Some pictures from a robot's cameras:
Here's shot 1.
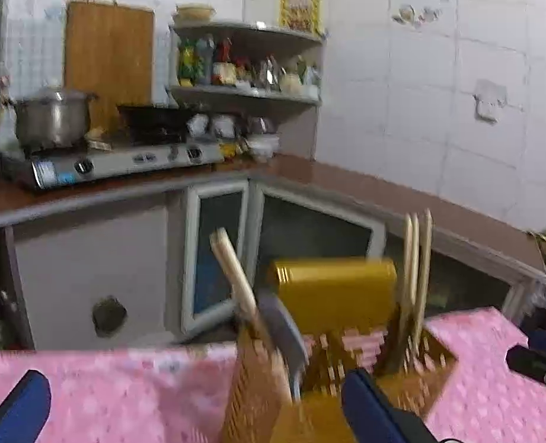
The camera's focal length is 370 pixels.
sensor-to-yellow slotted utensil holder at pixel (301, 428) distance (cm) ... 19
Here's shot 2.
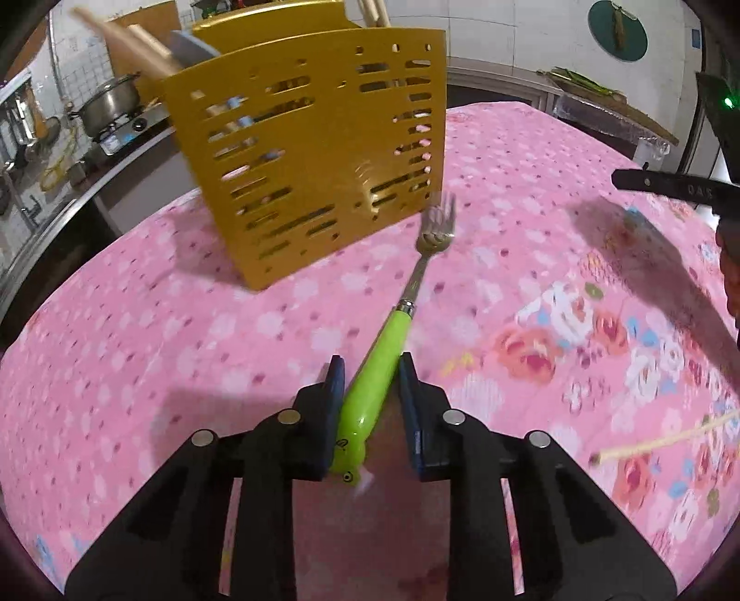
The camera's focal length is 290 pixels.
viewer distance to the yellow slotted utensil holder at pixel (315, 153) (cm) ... 13
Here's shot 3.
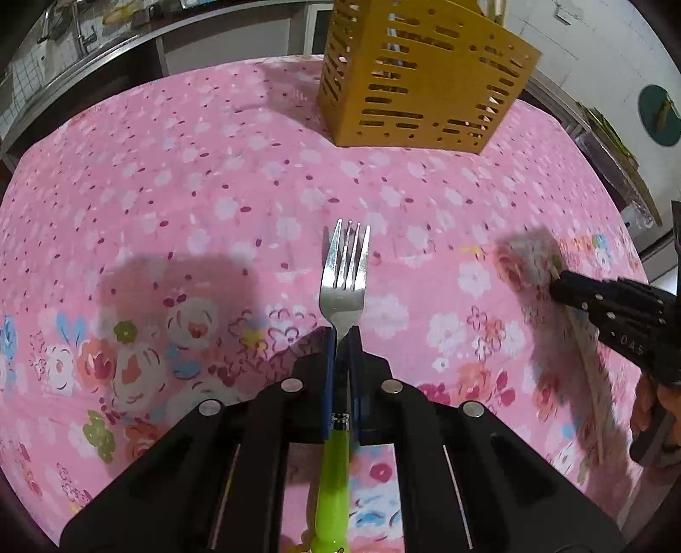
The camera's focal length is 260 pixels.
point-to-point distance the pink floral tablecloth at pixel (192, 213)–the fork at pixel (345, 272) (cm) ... 10
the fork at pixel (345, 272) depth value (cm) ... 14
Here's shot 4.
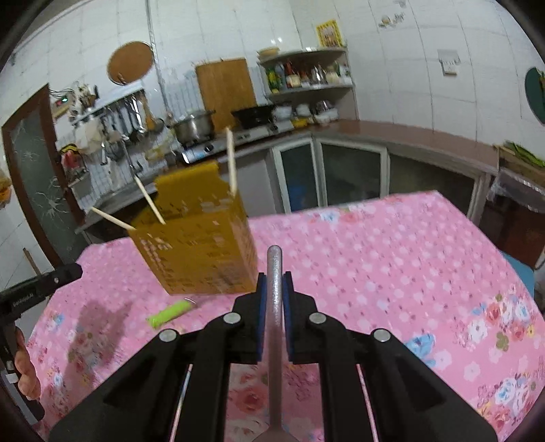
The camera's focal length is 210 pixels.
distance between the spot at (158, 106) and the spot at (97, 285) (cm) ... 136
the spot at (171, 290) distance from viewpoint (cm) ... 29
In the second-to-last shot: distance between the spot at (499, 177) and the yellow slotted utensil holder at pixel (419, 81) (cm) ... 12
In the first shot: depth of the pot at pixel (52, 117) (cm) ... 89
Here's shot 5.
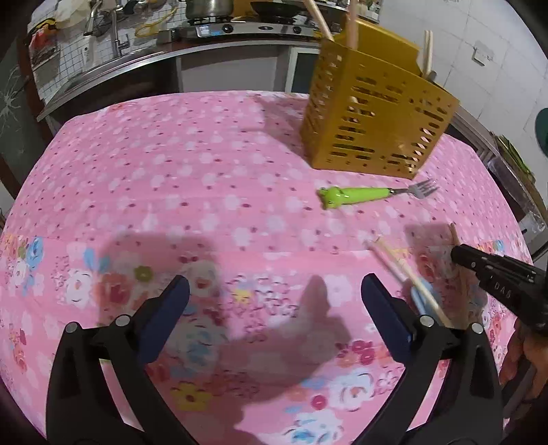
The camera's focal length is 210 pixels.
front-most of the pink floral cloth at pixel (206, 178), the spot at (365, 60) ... spot at (365, 60)
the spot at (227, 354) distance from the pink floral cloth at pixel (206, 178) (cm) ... 15
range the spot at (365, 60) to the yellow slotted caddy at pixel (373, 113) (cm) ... 5
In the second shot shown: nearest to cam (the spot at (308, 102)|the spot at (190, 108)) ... spot at (190, 108)
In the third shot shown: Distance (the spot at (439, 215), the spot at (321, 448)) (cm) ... 16
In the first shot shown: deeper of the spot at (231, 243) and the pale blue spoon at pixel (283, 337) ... spot at (231, 243)
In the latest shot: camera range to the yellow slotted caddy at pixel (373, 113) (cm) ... 16
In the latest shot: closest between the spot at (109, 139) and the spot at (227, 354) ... spot at (227, 354)
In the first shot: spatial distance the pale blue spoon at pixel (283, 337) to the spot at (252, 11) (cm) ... 212
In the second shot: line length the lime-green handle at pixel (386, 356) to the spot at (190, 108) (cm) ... 13
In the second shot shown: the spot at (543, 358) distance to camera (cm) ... 12
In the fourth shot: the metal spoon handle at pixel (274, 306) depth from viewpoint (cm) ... 11
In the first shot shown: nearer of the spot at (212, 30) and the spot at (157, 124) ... spot at (157, 124)
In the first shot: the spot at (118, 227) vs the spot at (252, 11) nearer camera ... spot at (118, 227)
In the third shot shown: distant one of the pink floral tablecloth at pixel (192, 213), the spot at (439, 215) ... spot at (439, 215)
